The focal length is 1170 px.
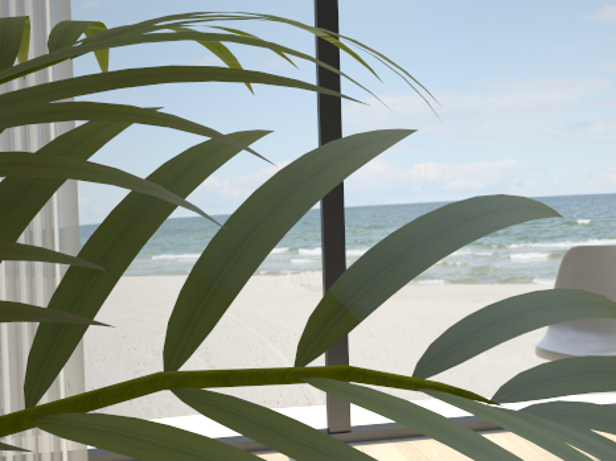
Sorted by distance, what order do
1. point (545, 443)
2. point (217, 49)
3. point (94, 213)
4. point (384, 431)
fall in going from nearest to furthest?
point (545, 443)
point (217, 49)
point (384, 431)
point (94, 213)

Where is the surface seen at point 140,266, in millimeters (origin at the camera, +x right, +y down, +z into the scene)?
(-1973, 414, 14169)

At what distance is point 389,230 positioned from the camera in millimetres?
14473

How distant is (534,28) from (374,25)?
77.9 inches

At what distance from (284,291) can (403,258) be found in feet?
46.3

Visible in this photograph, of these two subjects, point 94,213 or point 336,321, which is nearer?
point 336,321

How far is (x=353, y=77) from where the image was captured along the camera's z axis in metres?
14.3

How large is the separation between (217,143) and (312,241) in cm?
1403

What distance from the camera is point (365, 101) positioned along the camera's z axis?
14.3m

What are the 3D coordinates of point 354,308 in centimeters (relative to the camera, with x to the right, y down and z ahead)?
(2, 3, 38)

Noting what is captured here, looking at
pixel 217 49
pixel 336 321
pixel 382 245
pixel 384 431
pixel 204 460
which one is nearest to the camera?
pixel 204 460

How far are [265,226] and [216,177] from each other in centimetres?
1392

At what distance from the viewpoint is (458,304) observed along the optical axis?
14539 millimetres

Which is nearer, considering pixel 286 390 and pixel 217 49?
pixel 217 49

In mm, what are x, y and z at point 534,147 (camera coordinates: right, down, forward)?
(2808, -1030, 14300)

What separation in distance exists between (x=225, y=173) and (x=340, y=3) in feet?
8.24

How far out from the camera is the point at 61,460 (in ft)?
12.6

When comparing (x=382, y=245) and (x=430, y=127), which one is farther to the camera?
(x=430, y=127)

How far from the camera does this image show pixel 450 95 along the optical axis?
1431 centimetres

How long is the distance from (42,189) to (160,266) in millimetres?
13938

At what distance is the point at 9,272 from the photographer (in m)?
3.83

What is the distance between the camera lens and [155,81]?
424mm

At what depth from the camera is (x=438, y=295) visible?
573 inches
